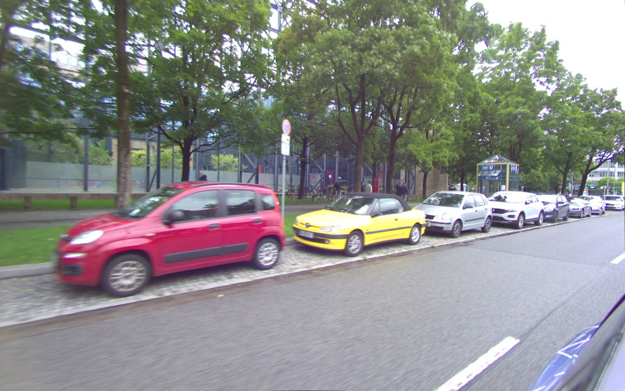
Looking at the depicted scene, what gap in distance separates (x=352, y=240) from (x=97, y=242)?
15.6 feet

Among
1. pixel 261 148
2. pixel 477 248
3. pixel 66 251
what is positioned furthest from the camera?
pixel 261 148

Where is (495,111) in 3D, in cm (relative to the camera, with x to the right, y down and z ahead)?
(1837, -758, 3170)

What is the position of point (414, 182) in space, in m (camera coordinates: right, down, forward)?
(13.60, -1.16, 41.28)

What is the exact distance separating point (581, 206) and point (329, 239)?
2118 centimetres

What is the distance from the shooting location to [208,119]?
579 inches

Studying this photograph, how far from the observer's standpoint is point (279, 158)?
3198cm

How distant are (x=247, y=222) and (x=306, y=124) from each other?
13071 millimetres

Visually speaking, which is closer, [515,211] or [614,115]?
[515,211]

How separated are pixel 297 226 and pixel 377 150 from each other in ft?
60.5

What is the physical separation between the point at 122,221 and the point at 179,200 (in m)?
0.78

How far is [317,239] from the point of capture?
23.7 feet

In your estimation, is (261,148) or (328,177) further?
(328,177)

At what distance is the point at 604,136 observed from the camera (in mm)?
27612

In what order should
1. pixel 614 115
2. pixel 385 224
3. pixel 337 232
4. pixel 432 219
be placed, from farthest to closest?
1. pixel 614 115
2. pixel 432 219
3. pixel 385 224
4. pixel 337 232

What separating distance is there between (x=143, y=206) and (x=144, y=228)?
1.25 metres

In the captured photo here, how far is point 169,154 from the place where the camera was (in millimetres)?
26241

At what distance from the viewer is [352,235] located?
711cm

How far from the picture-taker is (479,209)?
11.5 metres

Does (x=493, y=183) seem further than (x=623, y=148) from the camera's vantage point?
No

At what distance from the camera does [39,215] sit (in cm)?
1056

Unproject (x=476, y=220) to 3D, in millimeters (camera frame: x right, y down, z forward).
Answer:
(5894, 963, 11317)

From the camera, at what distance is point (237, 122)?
1409 cm
